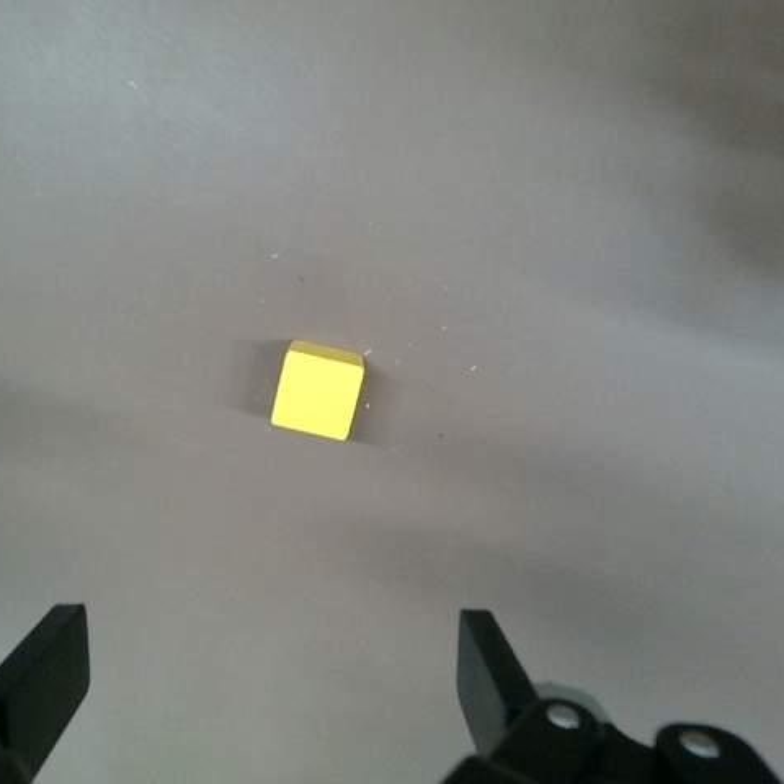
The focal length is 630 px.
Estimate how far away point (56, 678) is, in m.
0.132
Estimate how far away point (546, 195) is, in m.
0.406
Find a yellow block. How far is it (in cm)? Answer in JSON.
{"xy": [319, 391], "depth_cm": 39.5}
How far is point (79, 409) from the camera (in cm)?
45.6
